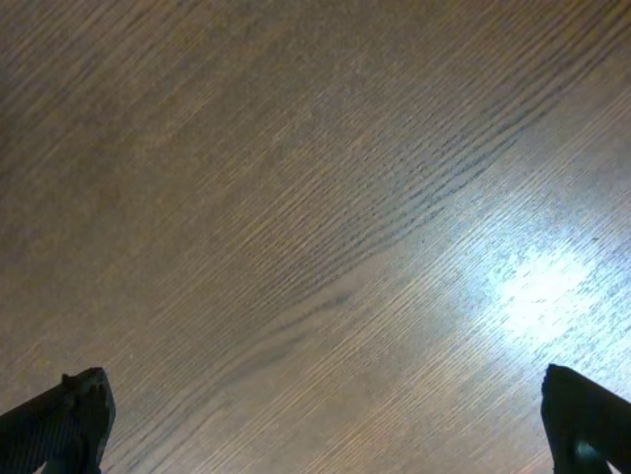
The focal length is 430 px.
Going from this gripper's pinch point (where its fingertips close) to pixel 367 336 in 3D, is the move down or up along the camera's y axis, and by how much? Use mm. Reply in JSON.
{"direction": "down", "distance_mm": 26}

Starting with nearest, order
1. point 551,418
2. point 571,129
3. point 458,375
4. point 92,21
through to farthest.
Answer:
point 551,418
point 92,21
point 571,129
point 458,375

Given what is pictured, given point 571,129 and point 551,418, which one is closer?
point 551,418

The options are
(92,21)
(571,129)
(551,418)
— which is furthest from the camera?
(571,129)

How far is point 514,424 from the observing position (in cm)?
28.6

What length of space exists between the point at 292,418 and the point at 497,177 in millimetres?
192

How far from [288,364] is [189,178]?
0.123 metres

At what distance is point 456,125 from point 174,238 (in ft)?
0.561

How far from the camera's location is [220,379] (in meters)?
0.255

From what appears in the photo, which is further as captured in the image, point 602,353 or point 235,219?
point 602,353

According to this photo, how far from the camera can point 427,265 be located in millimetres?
256

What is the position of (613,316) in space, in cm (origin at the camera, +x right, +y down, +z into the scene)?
(19.7, 5.3, 27.9)

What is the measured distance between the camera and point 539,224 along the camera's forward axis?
259mm

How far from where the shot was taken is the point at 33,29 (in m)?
0.208

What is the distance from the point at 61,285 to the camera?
23.3cm

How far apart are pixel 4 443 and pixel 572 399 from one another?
10.0 centimetres

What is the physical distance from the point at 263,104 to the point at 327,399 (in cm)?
17.9

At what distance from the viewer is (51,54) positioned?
0.692 feet

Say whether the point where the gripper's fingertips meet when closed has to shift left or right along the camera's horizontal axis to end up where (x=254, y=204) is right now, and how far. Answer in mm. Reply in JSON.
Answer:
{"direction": "left", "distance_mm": 34}

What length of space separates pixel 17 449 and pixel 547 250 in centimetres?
27.5

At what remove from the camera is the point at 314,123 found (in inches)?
9.14

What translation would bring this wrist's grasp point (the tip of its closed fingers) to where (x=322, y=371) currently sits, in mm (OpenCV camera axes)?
(4, 48, 167)

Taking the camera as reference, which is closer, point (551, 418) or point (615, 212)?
point (551, 418)

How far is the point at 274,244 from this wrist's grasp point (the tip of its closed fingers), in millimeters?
153

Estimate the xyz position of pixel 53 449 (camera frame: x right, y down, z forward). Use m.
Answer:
(-0.047, 0.038, 0.076)

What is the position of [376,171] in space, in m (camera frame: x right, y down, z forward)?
(0.034, -0.037, 0.241)

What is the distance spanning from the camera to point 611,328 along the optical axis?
281mm
